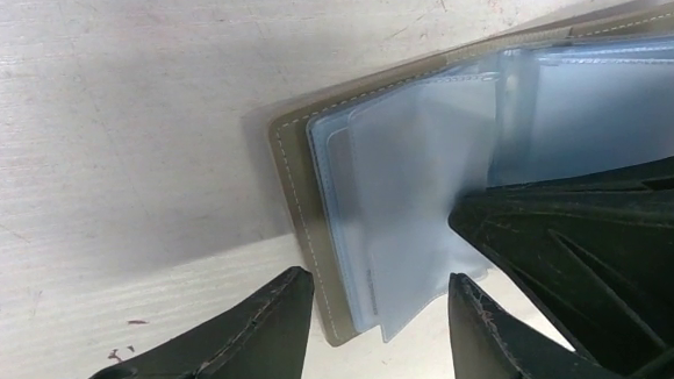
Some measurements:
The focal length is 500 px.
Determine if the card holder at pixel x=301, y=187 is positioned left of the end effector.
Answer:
Yep
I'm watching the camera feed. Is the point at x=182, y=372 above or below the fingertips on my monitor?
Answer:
Below
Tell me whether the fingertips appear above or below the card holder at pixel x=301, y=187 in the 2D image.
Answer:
Below
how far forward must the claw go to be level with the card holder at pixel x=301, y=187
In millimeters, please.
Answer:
Approximately 26 millimeters
